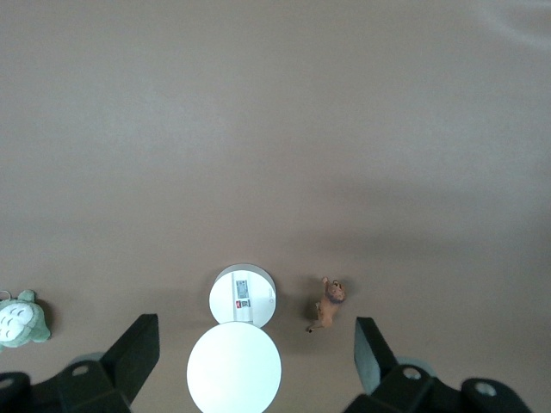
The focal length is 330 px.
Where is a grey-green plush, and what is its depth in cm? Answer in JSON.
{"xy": [19, 319], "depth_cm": 56.4}
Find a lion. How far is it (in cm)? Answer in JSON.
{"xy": [327, 303], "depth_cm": 57.0}
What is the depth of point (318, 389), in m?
0.66
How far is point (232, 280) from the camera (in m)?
0.59
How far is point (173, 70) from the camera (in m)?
0.55
